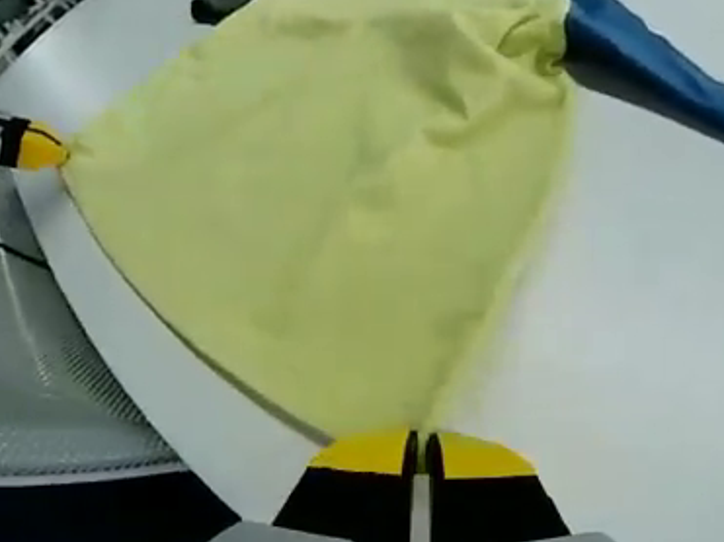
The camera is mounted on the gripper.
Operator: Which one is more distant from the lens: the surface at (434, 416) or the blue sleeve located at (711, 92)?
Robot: The blue sleeve located at (711, 92).
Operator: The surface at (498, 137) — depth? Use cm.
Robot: About 18.2 cm.
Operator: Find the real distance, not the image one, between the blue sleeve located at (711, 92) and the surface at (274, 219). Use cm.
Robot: About 26.5 cm.
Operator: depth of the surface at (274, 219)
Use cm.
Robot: About 18.9 cm.
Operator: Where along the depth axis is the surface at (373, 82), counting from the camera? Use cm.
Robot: About 21.7 cm.
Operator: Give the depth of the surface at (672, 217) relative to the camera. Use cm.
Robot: About 14.2 cm.
